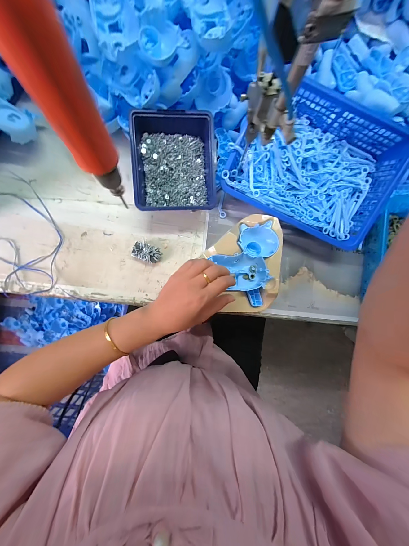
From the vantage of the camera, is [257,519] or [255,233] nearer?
[257,519]

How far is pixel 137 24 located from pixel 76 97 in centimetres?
32.1

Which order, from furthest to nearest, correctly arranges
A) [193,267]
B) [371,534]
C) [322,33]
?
1. [193,267]
2. [371,534]
3. [322,33]

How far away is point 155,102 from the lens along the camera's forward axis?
30.8cm

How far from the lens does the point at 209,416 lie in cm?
20.3

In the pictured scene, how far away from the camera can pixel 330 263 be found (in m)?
0.399

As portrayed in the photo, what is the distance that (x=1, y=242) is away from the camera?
1.121 feet

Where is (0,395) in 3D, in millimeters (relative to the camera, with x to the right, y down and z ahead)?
(-246, 148, 221)

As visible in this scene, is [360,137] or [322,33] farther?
[360,137]

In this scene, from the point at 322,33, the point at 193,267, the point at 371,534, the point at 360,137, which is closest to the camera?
the point at 322,33

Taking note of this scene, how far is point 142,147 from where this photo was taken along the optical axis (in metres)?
0.335

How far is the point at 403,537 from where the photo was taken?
0.395 feet

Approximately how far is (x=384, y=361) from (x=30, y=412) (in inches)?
15.10

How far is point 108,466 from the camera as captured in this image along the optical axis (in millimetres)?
152

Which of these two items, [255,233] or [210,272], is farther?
[255,233]

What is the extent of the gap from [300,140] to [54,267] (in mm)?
522

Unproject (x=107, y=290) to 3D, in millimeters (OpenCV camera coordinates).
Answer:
(-190, 34, 358)

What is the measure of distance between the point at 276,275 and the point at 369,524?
26.6 cm

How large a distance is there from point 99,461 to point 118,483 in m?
0.024

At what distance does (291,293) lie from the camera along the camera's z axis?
1.281 feet

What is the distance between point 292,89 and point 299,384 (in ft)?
4.413

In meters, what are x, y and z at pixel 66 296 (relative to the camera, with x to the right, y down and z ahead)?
(-0.261, 0.045, 0.345)

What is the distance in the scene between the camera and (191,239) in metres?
0.377
